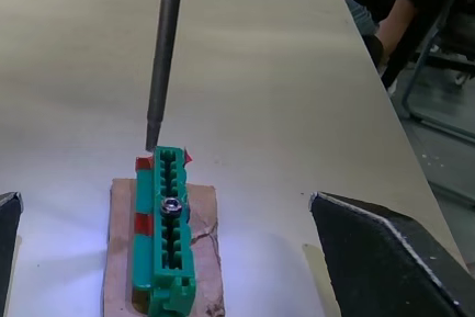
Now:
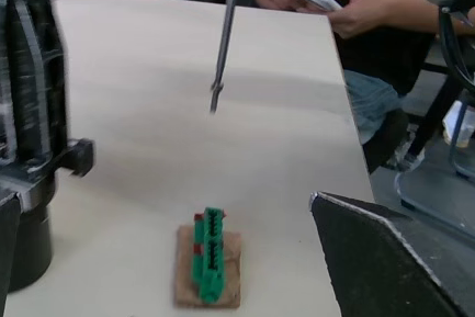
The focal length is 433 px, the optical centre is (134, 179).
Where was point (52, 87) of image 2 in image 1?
moved
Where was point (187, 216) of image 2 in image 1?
[124, 162]
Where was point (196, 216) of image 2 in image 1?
[140, 162]
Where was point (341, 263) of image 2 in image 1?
on the gripper
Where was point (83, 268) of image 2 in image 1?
out of view
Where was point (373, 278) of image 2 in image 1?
on the gripper
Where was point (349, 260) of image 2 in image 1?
on the gripper
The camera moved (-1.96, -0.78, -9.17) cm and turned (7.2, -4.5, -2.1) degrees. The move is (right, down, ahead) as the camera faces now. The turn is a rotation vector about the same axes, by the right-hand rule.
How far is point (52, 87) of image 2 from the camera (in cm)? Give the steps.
In image 1: it moved, so can't triangulate
Depth by eye ≈ 14.3 cm
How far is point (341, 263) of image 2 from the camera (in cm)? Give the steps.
In image 1: it moves with the camera, so can't triangulate
Depth by eye ≈ 8.9 cm
